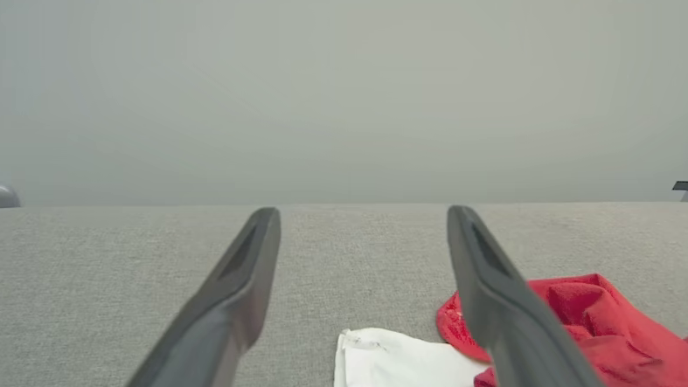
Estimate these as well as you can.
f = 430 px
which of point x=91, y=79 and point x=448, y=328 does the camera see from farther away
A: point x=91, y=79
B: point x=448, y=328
A
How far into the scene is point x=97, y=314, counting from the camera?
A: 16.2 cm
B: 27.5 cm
B
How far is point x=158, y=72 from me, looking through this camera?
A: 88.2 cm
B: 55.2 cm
B
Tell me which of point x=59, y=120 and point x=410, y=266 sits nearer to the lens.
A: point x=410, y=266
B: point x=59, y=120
A
